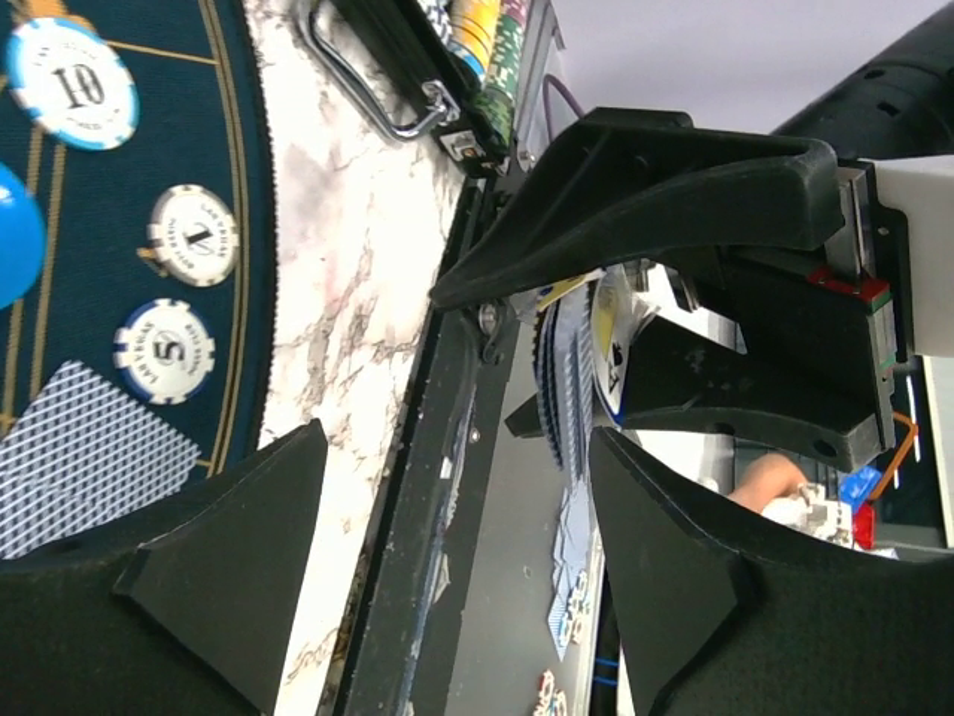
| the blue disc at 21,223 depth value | 17 cm. |
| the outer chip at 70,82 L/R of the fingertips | Left. |
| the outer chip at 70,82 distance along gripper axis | 11 cm. |
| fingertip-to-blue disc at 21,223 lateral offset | Left: 13 cm. |
